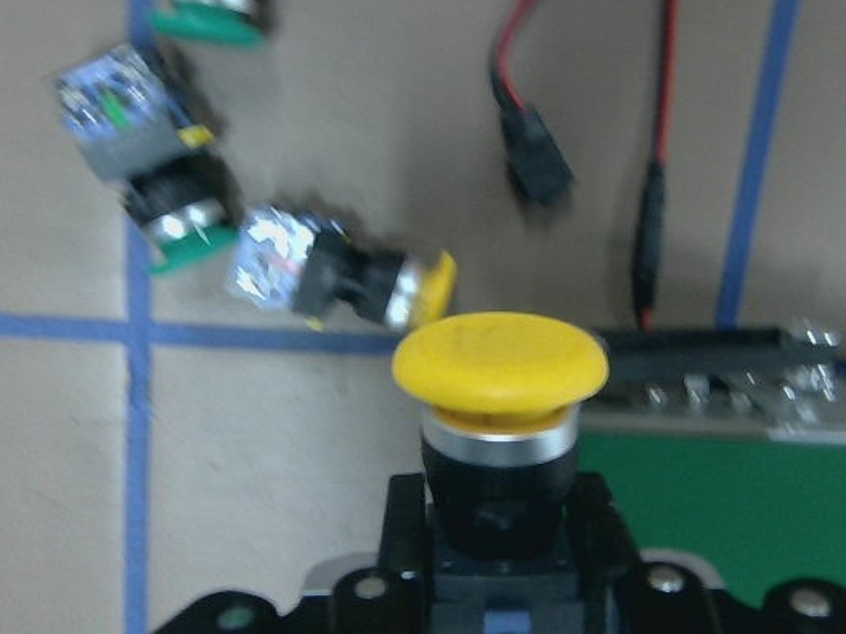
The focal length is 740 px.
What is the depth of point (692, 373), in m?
0.251
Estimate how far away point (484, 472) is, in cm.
13.1
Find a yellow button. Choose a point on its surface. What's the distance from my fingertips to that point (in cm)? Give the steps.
Where the fingertips would meet: pixel (494, 518), depth: about 16.0 cm
Yellow button: pixel (475, 361), depth: about 13.3 cm
Ahead = object depth - fingertip depth = 13.3 - 16.0 = -2.7 cm
Right of the fingertips: about -0.5 cm
Down from the fingertips: about -3.8 cm
Distance = sqrt(ahead^2 + right^2 + down^2) = sqrt((-2.7)^2 + (-0.5)^2 + (-3.8)^2) = 4.7 cm
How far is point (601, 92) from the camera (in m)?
0.287
